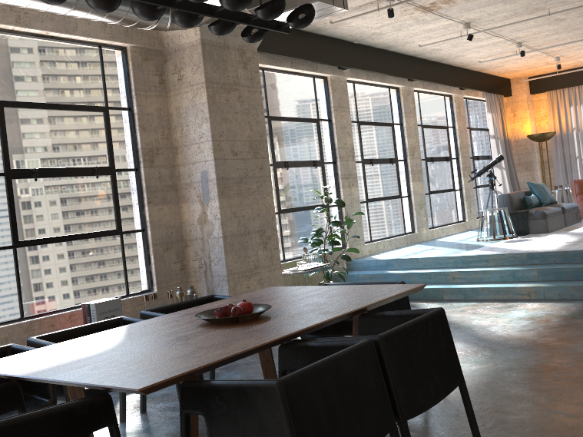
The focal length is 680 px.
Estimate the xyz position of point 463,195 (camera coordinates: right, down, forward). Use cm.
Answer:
(342, -46, 1357)

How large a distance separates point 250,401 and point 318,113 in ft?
24.6

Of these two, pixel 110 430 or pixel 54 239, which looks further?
pixel 54 239

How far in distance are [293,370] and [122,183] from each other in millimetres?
4090

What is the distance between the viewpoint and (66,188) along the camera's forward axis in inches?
248

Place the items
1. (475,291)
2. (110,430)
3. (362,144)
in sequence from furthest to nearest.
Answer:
(362,144), (475,291), (110,430)

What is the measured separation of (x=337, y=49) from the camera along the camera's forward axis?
31.9 feet

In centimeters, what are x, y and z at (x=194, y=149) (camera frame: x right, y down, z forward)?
(-102, -73, 713)

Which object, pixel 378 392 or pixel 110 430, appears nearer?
pixel 110 430

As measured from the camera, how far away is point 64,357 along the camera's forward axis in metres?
3.26

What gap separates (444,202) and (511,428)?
9377 millimetres

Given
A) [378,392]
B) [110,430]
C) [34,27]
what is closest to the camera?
[110,430]

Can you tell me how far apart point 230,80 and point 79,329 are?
12.1 ft

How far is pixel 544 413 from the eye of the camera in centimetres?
396

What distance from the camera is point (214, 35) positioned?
7.09 meters

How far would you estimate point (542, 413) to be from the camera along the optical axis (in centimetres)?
396

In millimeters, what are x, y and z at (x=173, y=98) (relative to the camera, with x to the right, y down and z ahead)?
(-1256, -1280, 7250)

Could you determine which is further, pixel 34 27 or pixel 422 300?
pixel 422 300

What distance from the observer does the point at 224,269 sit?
23.0ft

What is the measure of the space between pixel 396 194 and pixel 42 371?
29.4 ft

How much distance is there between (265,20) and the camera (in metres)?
4.08

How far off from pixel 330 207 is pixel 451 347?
6313mm

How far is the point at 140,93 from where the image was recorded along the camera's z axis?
701 cm
